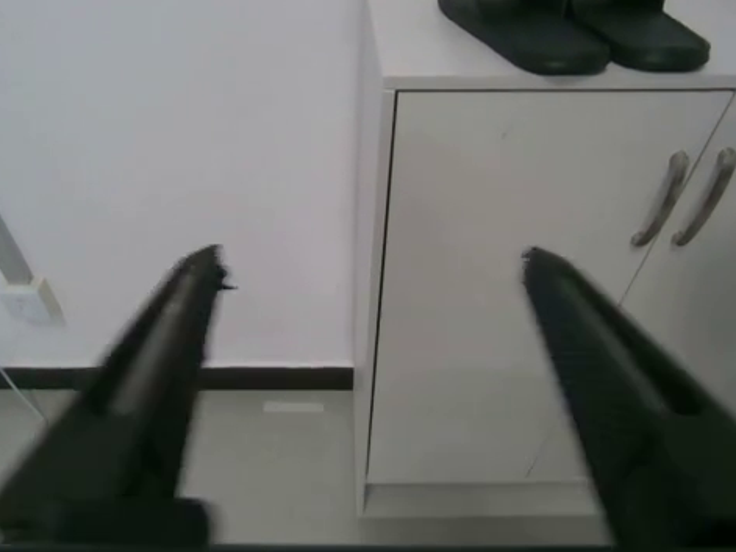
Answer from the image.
Q: Distance of the point at (457,449) from the lens in cm?
A: Close to 77.7cm.
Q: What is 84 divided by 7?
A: 84 divided by 7 is 12.
Q: Tell which is farther away: the black slippers at pixel (571,30) or the point at (274,466).
A: I think the point at (274,466).
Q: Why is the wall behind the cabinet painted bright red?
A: It isn't red; the wall is white.
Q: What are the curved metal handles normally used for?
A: Pulling the doors open
Q: Please report the distance between the lens and the point at (449,121). Use cm.
A: Its depth is about 41.2cm.
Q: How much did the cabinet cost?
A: The photo doesn't show what the cabinet cost, so I can't tell.
Q: Range to the point at (371,385) in cm?
A: 64.3cm from the camera.
